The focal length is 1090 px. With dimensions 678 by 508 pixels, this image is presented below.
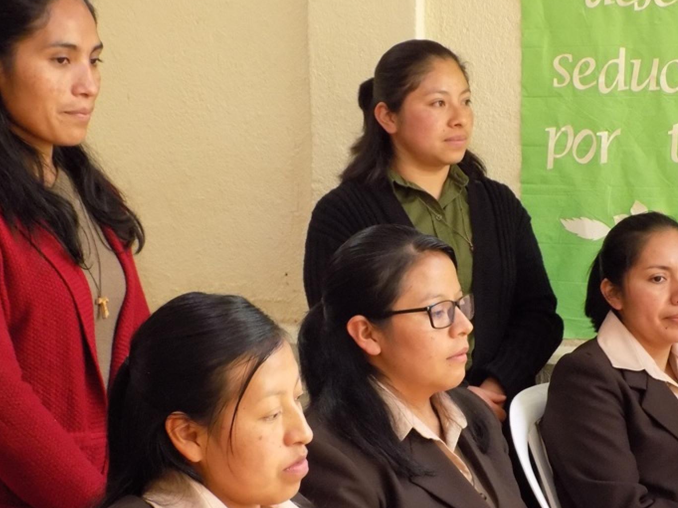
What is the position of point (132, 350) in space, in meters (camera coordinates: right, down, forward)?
(-0.31, 0.14, 1.62)

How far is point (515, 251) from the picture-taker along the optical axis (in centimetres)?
296

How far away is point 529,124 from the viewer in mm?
3278

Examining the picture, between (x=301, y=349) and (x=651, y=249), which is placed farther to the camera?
(x=651, y=249)

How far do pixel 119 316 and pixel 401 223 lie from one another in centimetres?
98

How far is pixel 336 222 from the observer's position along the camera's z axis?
2.88 m

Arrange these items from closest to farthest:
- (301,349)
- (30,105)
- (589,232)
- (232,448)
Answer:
(232,448) → (30,105) → (301,349) → (589,232)

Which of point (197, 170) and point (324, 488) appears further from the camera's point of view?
point (197, 170)

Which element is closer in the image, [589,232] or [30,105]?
[30,105]

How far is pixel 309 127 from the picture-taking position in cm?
352

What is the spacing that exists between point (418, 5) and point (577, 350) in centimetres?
120

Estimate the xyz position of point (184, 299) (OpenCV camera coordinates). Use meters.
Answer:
(-0.23, 0.07, 1.63)

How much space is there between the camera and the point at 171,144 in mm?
3748

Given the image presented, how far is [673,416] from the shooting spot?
2.64 m

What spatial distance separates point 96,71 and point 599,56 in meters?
1.67

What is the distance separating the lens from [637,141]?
10.4 ft

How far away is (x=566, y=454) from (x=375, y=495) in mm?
719

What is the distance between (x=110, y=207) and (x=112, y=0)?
184 centimetres

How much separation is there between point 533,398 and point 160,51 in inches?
70.6

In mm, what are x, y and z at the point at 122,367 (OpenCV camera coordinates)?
(-325, 170, 1633)

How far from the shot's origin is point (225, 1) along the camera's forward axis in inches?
141

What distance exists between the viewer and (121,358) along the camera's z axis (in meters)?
2.00

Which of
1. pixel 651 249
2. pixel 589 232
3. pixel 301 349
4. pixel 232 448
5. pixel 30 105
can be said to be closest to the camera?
pixel 232 448
